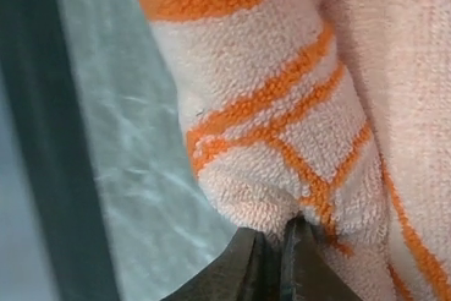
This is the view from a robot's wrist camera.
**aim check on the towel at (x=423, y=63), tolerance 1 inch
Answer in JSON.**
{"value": false}

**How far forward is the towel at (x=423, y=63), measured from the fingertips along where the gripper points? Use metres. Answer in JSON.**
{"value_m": 0.015}

